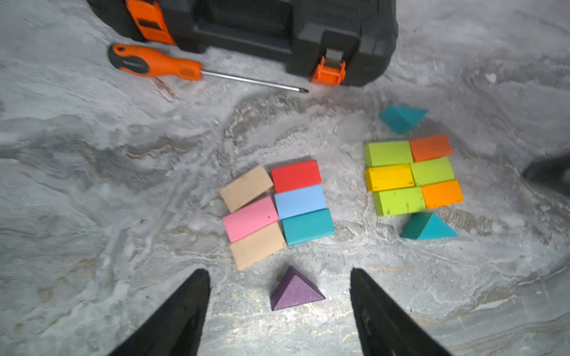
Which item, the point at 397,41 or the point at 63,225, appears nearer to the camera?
the point at 63,225

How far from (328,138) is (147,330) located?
0.844 ft

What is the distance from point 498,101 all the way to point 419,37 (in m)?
0.160

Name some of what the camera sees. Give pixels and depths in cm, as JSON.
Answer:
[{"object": "purple wedge", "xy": [295, 293], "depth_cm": 21.0}, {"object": "green group", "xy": [416, 175], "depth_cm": 26.5}, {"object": "pastel group", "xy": [278, 213], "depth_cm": 24.2}, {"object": "orange-handled screwdriver", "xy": [160, 65], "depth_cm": 25.1}]

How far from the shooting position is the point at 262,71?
0.290 m

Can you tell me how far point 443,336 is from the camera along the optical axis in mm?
240

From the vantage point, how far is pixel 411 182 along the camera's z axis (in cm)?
26.2

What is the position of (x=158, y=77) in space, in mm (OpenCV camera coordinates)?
(-166, -115, 271)

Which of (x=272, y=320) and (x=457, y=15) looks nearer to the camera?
(x=272, y=320)

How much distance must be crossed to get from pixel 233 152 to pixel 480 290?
361mm

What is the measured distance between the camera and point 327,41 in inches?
9.19

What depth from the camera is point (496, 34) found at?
0.353m

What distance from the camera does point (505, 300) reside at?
0.258m

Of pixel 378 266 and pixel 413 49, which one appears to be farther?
pixel 413 49

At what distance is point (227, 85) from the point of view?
0.916 feet

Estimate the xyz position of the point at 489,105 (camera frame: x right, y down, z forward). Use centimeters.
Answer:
(33.6, -9.3, 31.9)

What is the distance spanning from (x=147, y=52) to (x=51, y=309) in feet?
0.931

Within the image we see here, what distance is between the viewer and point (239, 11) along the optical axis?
24.9 cm
